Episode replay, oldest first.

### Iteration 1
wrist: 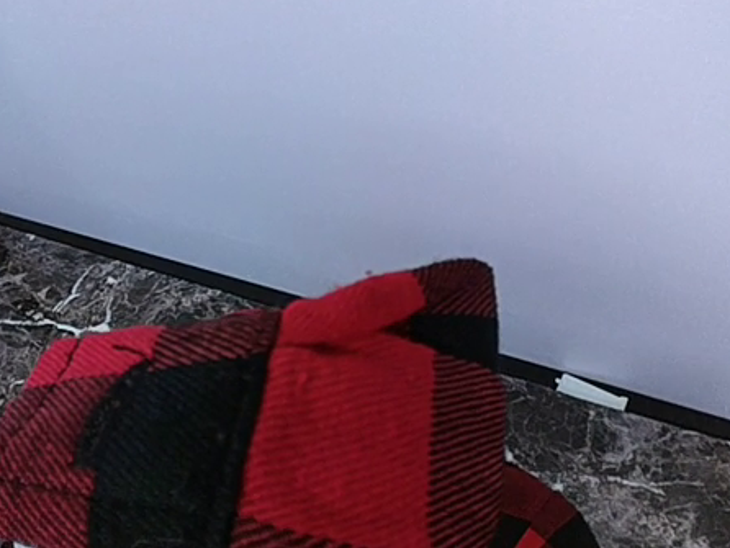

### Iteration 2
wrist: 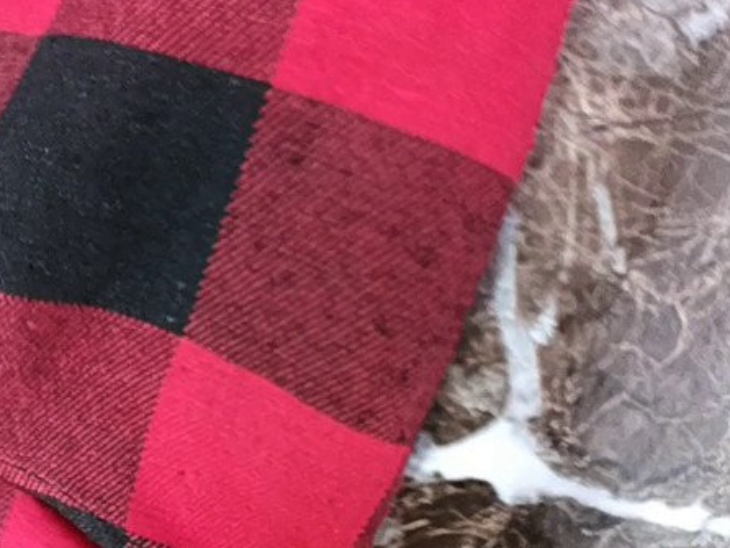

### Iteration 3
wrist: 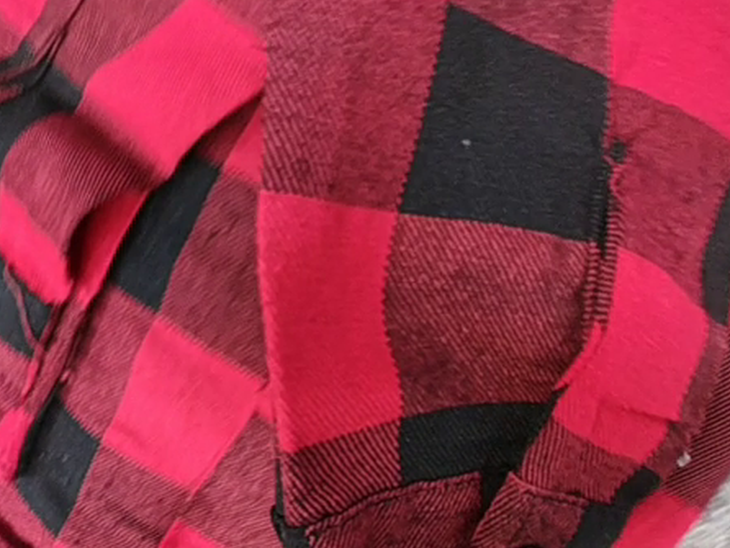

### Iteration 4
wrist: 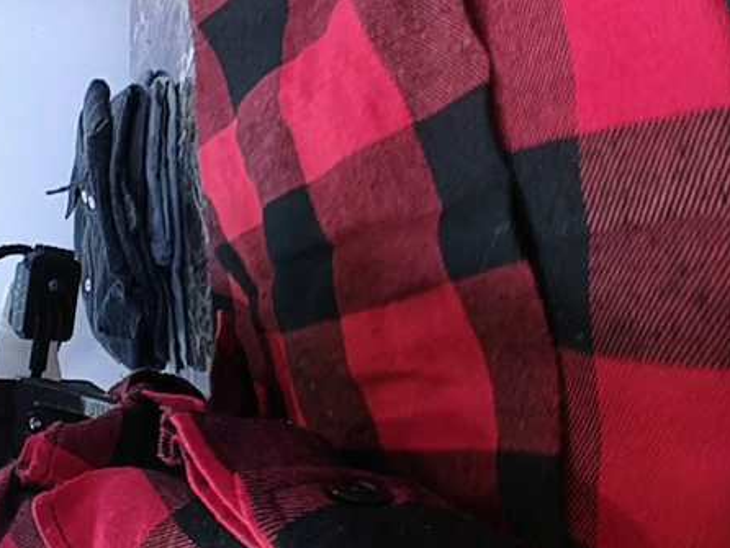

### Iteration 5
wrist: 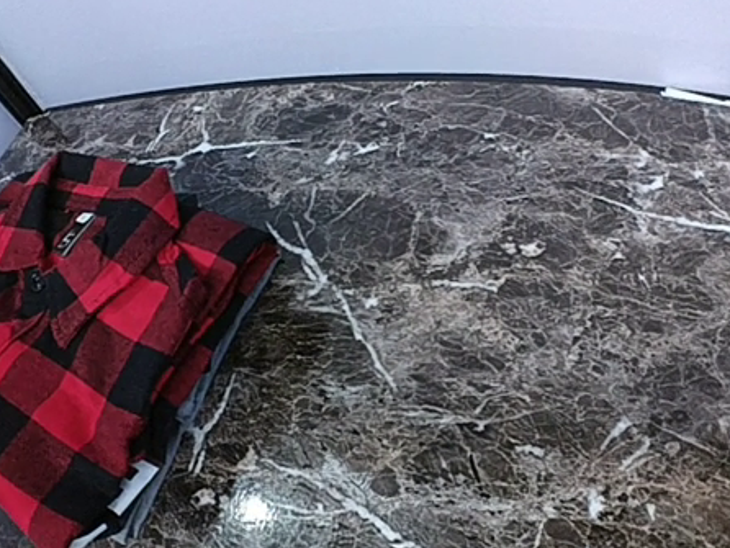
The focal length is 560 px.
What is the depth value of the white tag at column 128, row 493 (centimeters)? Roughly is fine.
27

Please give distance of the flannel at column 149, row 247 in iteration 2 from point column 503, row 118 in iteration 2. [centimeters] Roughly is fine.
5

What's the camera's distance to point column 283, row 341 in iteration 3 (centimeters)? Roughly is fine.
10

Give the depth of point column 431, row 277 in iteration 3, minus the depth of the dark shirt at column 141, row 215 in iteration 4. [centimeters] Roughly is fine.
-27

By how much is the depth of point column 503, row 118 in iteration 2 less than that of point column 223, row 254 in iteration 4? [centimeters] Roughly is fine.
13

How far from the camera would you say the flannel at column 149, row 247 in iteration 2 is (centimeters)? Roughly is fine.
7

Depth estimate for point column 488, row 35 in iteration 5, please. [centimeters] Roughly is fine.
45

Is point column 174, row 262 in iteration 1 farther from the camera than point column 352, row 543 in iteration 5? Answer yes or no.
yes

